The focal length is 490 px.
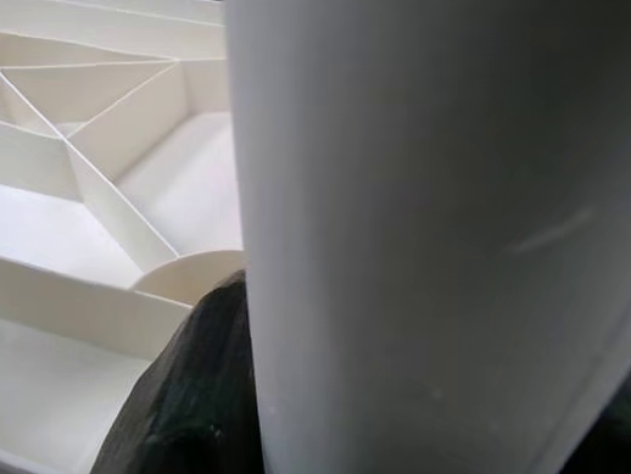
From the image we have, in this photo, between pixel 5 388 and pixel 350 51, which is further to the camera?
pixel 5 388

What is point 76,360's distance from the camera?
0.15 metres

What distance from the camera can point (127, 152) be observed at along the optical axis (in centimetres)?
23.8

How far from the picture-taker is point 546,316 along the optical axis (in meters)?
0.05

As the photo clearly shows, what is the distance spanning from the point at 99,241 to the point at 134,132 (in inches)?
2.83

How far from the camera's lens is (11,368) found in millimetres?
145

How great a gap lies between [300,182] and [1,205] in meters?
0.20

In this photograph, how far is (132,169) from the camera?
0.769ft

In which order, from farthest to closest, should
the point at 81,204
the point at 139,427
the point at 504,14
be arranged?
the point at 81,204 → the point at 139,427 → the point at 504,14

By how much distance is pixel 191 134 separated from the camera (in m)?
0.26

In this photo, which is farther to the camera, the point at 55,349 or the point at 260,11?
the point at 55,349

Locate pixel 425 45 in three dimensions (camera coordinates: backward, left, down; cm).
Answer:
(-3.8, -0.9, -1.5)

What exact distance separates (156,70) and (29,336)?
16.2 centimetres

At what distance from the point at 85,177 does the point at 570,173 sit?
204 mm

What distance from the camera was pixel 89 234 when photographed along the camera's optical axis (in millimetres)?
198

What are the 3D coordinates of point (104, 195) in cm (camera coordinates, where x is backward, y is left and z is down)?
(-20.0, 8.5, -1.7)

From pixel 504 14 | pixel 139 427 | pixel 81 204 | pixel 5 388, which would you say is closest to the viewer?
pixel 504 14

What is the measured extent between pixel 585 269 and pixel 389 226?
1.9cm

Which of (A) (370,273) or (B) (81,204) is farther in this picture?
(B) (81,204)

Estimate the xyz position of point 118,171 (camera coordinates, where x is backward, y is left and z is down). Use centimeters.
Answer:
(-23.1, 9.2, -3.1)

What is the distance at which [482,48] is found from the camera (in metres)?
0.04

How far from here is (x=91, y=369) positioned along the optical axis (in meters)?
0.15
